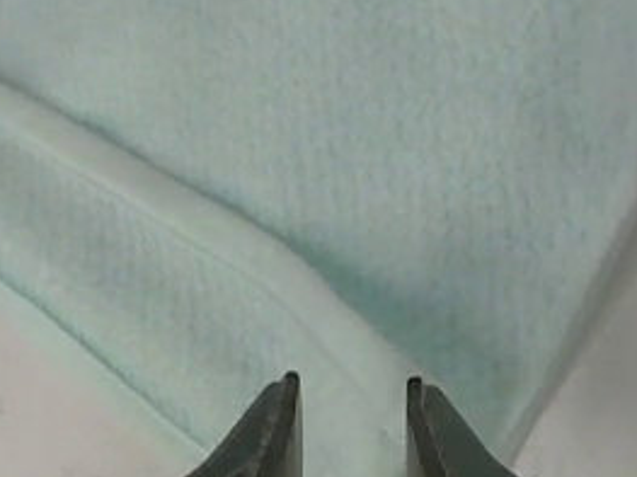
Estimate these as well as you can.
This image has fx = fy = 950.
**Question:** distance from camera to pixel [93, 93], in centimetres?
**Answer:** About 25.2 centimetres

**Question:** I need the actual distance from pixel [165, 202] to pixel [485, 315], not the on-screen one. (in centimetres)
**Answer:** About 8.6 centimetres

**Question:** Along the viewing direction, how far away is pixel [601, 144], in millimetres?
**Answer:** About 185 millimetres

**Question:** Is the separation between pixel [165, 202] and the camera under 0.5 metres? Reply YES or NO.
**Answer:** YES

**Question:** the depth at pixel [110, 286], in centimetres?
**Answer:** About 24.5 centimetres

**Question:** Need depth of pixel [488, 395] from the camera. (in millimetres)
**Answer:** About 196 millimetres

